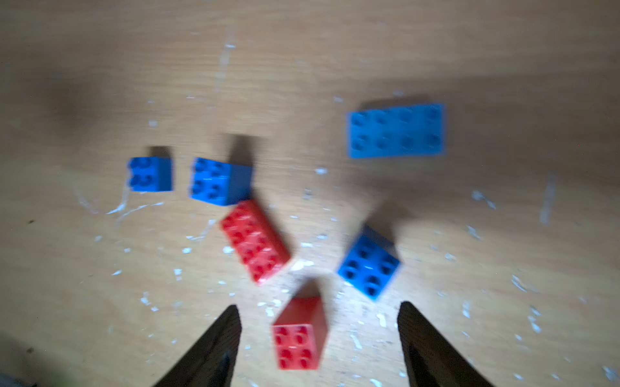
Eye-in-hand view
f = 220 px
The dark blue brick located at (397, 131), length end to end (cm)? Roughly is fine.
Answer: 6 centimetres
